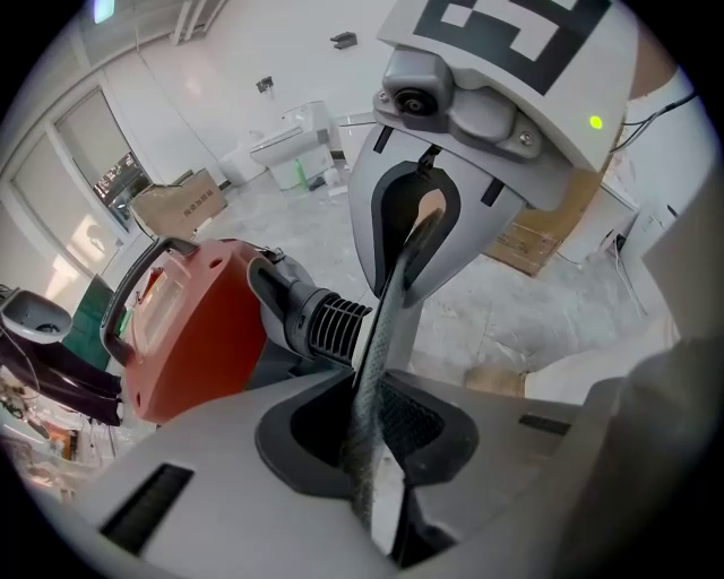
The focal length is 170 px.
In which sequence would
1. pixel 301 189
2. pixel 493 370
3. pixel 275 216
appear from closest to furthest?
pixel 493 370, pixel 275 216, pixel 301 189

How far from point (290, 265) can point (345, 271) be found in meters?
0.457

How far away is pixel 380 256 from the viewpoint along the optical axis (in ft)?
0.403

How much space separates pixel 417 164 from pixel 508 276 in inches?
27.07

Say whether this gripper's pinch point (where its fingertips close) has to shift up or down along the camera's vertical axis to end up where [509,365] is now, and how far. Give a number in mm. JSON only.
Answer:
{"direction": "down", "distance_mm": 179}

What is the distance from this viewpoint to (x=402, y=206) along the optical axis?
0.126 m

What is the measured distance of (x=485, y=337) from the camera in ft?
1.442

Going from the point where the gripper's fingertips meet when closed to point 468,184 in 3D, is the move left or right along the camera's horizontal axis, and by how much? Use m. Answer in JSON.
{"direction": "right", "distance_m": 0.064}

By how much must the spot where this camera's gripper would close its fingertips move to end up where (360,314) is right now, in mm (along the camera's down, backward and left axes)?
(-32, -15, 8)

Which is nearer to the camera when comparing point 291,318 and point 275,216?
point 291,318

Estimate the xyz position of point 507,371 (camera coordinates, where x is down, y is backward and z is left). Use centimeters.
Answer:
(24.5, -37.1, -42.2)

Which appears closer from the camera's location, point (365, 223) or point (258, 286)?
point (258, 286)

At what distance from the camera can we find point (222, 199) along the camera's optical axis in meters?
1.419

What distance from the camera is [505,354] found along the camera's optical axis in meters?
0.399

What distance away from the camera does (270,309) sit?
108 millimetres

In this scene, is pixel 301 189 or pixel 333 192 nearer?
pixel 333 192

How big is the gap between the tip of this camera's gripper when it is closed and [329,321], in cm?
4.4

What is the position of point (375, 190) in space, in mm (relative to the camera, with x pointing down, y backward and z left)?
(-67, -109, -10)

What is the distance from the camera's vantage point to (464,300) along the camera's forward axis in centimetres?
52.0

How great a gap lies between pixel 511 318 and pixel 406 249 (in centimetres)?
58.3

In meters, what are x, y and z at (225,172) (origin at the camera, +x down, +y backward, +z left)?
(-1.543, -1.686, 1.816)

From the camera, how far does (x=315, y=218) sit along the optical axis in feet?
3.054

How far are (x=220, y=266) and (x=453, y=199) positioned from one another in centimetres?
17.1

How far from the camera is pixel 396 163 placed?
100 mm

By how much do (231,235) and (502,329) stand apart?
160.2 cm

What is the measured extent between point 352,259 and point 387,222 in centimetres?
58.5

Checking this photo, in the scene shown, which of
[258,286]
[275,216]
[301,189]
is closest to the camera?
[258,286]
